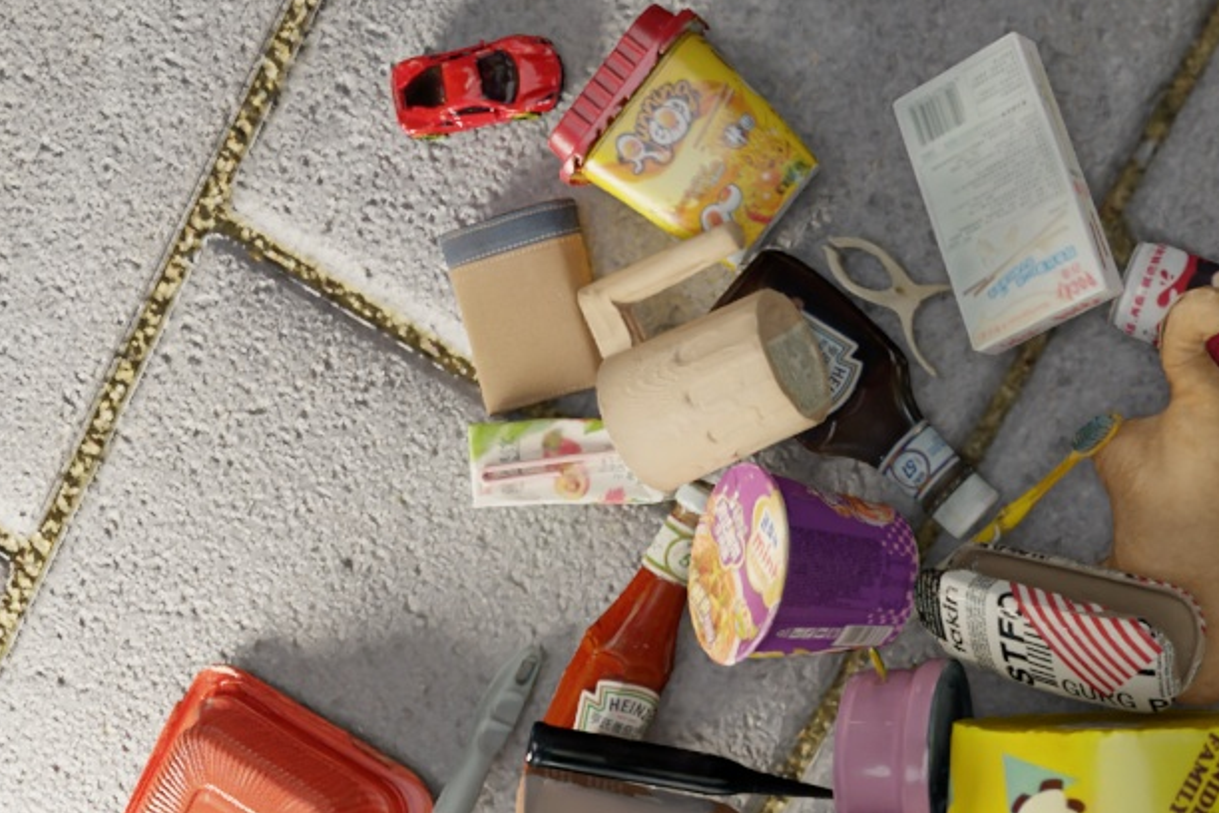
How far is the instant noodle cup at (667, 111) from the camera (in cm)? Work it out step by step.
Edges: (595, 71), (779, 217)
Actual span ≈ 13.2 cm
Span in pixels = √((779 - 595)² + (217 - 71)²) = 235 px
Focal length ≈ 1830 px
Depth = focal length × actual span / span in pixels = 1830 × 13.2 / 235 = 102.8 cm
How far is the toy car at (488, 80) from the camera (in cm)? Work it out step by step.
Edges: (393, 104), (563, 67)
Actual span ≈ 10.4 cm
Span in pixels = √((563 - 393)² + (104 - 67)²) = 174 px
Depth = focal length × actual span / span in pixels = 1830 × 10.4 / 174 = 109.4 cm
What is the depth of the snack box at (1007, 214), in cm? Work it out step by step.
Edges: (957, 63), (1054, 327)
Actual span ≈ 15.5 cm
Span in pixels = √((1054 - 957)² + (327 - 63)²) = 281 px
Depth = focal length × actual span / span in pixels = 1830 × 15.5 / 281 = 100.9 cm
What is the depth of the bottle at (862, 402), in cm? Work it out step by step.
Edges: (736, 275), (977, 528)
Actual span ≈ 20.0 cm
Span in pixels = √((977 - 736)² + (528 - 275)²) = 349 px
Depth = focal length × actual span / span in pixels = 1830 × 20.0 / 349 = 104.9 cm
